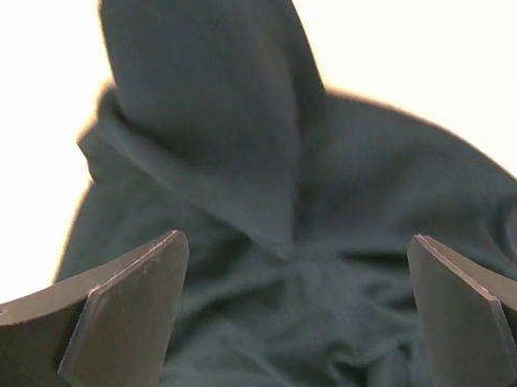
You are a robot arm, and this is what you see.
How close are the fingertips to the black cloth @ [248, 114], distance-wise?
3.0 inches in a straight line.
